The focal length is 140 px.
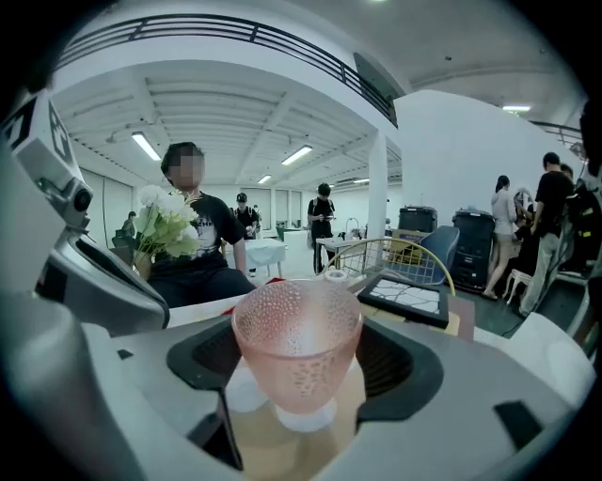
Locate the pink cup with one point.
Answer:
(296, 350)

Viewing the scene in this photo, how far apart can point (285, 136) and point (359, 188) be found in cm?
355.7

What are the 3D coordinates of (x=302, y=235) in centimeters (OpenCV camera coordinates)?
(3.3, -28.2, 441.3)

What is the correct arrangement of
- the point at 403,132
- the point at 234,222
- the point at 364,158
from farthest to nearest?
1. the point at 364,158
2. the point at 403,132
3. the point at 234,222

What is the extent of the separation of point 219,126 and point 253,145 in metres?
0.889

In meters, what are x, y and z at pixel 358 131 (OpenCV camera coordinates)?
(1.107, -2.189, 2.196)

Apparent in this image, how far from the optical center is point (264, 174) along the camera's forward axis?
4.636m

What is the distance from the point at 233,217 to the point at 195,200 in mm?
257

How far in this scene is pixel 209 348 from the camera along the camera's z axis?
63 mm

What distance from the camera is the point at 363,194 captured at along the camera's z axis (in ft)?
15.985

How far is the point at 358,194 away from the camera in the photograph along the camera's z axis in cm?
503.5

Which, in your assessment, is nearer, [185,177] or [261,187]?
[185,177]

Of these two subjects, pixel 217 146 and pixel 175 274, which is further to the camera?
pixel 217 146

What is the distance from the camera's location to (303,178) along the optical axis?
500.9 centimetres

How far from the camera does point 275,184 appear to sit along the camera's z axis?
5205mm

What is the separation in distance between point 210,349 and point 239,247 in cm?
86.5

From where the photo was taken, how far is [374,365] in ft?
0.244

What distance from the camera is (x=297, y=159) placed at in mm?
3704
